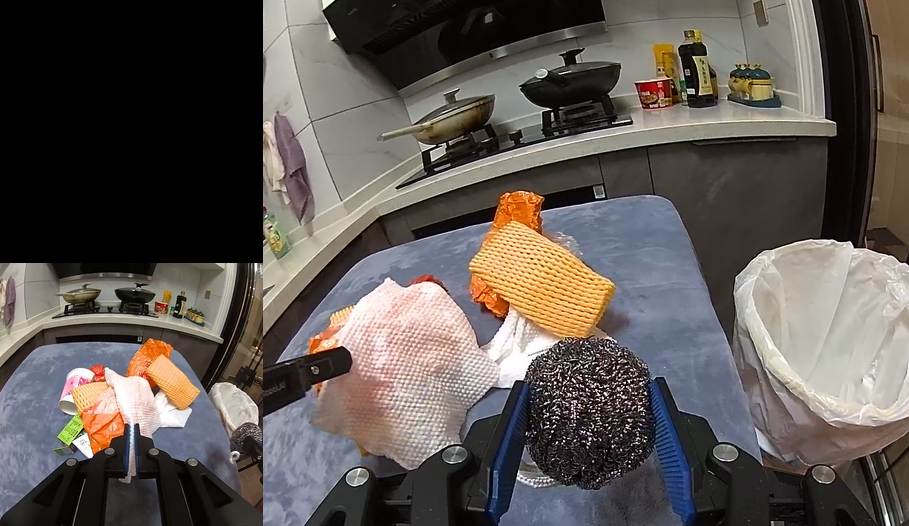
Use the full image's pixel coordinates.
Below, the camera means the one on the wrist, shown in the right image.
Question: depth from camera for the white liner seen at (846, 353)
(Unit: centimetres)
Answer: 36.3 cm.

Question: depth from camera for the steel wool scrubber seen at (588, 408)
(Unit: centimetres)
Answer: 10.4 cm.

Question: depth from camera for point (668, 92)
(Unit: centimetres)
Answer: 104.3 cm.

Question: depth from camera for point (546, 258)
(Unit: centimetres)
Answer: 30.7 cm.

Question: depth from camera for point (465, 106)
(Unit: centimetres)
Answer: 95.7 cm.

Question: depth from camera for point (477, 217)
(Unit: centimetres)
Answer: 91.6 cm.

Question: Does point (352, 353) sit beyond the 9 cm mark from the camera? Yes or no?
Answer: Yes.

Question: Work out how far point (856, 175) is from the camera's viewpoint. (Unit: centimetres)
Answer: 65.0 cm.

